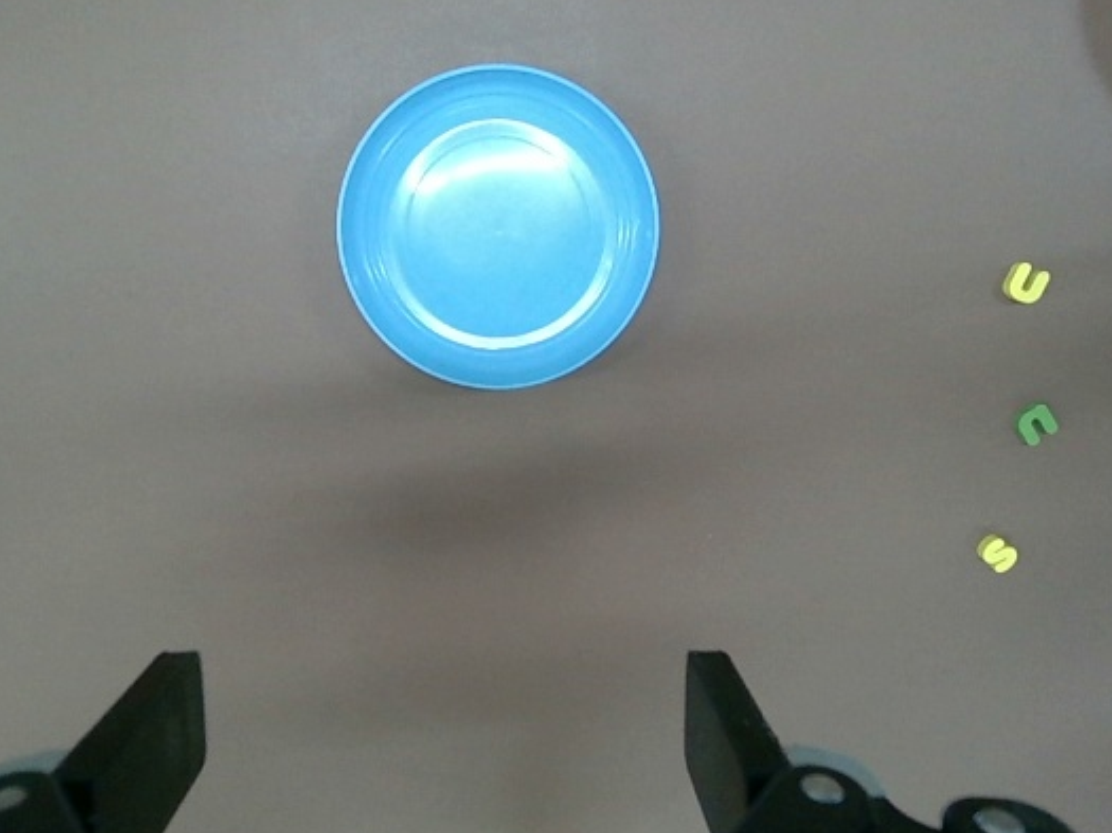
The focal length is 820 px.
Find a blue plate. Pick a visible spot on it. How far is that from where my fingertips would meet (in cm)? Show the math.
Where the fingertips would meet: at (446, 669), depth ≈ 16.4 cm
Blue plate: at (498, 221), depth ≈ 52.0 cm
Forward = object depth - fingertip depth = 52.0 - 16.4 = 35.6 cm
Right of the fingertips ≈ 1.1 cm
Down from the fingertips ≈ -14.9 cm
Distance = √(forward² + right² + down²) = √(35.6² + 1.1² + (-14.9)²) = 38.6 cm
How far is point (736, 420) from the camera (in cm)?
55.4
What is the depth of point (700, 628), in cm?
58.1
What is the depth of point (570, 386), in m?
0.546
